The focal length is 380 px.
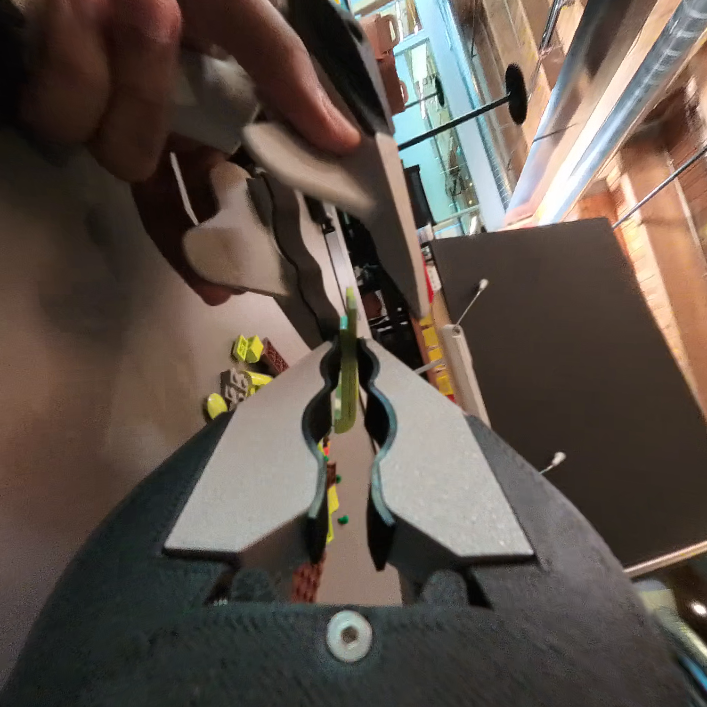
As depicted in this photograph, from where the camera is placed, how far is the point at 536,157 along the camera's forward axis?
4.46m

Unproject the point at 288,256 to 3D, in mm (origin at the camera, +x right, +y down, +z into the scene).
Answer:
(-29, -42, 171)

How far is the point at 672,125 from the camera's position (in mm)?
3592

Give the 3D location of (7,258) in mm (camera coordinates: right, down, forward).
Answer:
(-107, -29, 118)

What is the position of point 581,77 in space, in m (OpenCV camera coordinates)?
(1.967, -2.375, 3.448)

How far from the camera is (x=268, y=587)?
56mm

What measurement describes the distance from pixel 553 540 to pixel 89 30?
0.531 feet

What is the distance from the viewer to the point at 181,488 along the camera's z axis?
7.3cm

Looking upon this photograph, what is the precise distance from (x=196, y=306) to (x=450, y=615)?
0.19 meters

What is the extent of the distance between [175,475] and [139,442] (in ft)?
0.26

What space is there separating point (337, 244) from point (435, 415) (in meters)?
0.60

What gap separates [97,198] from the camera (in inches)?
6.41

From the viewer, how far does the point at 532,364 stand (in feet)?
1.59

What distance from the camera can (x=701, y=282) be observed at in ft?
12.17

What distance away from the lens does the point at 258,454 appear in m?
0.08

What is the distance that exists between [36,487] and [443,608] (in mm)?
115

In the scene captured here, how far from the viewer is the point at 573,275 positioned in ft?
1.75

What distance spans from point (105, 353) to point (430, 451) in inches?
4.95
